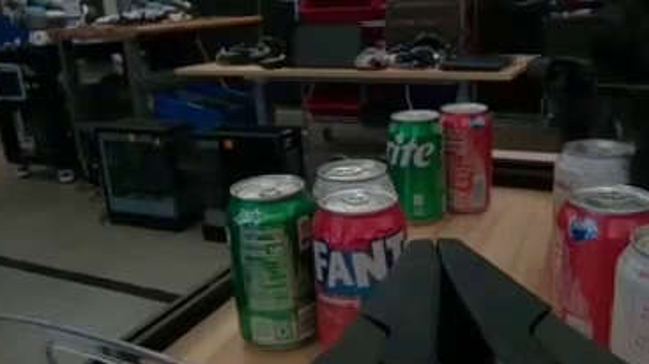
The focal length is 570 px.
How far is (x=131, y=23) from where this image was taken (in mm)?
3717

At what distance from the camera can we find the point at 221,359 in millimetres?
432

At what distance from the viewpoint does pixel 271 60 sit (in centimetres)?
323.4

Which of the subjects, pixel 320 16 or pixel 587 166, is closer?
pixel 587 166

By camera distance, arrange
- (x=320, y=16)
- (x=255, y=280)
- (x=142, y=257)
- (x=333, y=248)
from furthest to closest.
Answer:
(x=320, y=16) → (x=142, y=257) → (x=255, y=280) → (x=333, y=248)

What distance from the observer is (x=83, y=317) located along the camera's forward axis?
233.2 cm

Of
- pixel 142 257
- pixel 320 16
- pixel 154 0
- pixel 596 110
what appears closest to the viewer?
pixel 596 110

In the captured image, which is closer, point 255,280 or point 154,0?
point 255,280

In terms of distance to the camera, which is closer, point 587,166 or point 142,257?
point 587,166

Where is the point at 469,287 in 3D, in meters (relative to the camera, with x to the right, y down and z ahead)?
(0.021, 0.015, 0.082)

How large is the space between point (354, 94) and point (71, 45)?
5.959ft

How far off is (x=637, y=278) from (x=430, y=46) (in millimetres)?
2742

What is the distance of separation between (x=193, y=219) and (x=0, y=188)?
1756mm

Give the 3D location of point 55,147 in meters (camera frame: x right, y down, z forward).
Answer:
(-1.808, -0.236, 4.036)

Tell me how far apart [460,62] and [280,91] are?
1.530m

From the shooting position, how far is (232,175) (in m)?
2.892

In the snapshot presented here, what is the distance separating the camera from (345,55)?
299.0 cm

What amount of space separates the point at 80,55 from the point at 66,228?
123.2 centimetres

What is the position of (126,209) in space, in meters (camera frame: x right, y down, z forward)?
(-1.110, 0.153, 3.353)

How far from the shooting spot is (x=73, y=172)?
160.28 inches

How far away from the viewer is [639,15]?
413 millimetres

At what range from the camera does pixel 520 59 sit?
107.80 inches

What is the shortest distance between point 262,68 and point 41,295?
4.859 ft
